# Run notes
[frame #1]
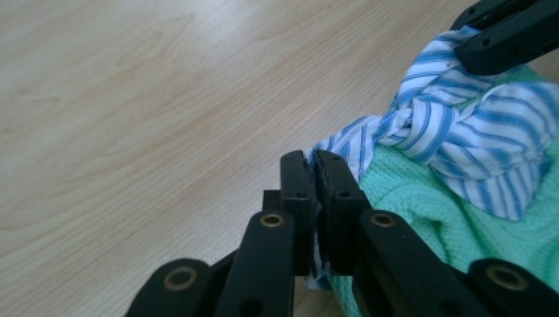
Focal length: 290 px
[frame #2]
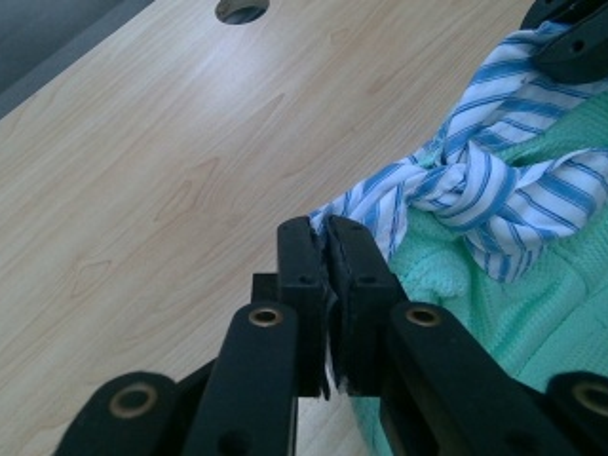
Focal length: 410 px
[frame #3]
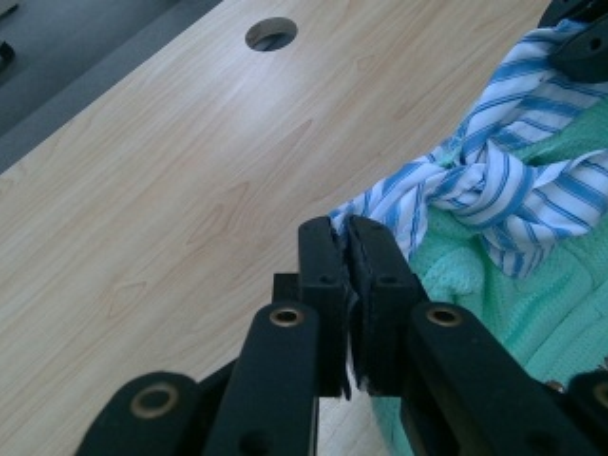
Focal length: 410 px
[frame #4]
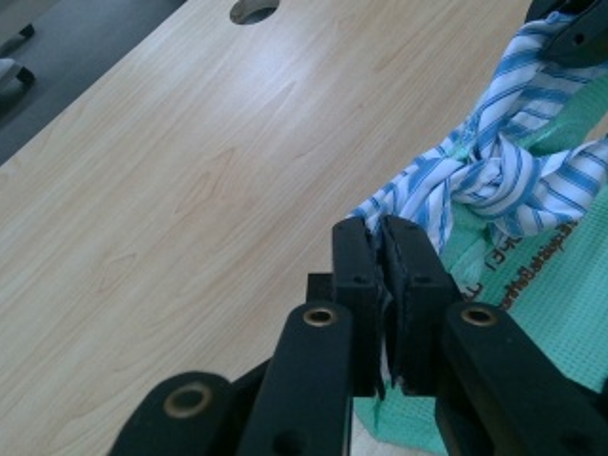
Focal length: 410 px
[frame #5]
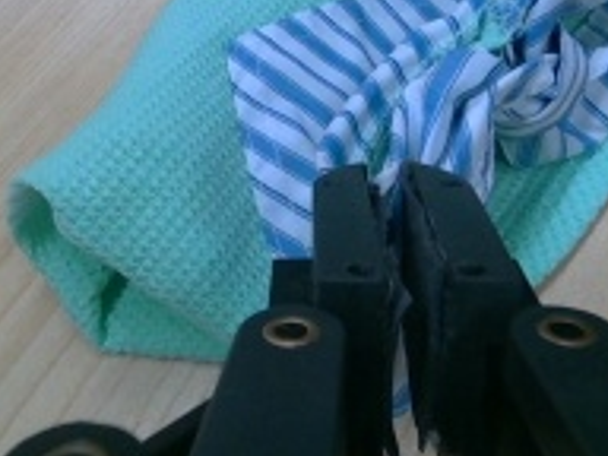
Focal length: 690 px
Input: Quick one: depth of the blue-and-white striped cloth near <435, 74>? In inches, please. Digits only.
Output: 5.6
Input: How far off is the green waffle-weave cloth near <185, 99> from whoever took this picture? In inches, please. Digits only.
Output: 6.1
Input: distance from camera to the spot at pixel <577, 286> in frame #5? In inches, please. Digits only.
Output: 5.9
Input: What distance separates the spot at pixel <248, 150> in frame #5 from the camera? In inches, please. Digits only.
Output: 5.9
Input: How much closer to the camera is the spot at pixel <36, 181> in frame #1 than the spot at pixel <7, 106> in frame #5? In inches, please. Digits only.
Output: 2.1
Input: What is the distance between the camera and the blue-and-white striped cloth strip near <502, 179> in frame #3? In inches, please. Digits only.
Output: 3.9
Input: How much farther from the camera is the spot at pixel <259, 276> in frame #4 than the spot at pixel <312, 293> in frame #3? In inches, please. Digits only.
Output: 6.6
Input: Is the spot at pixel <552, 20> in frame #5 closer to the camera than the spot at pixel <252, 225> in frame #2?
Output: Yes
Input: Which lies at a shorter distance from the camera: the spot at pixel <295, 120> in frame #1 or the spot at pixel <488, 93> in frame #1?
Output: spot at pixel <488, 93> in frame #1
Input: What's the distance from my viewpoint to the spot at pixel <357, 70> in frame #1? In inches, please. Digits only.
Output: 7.0
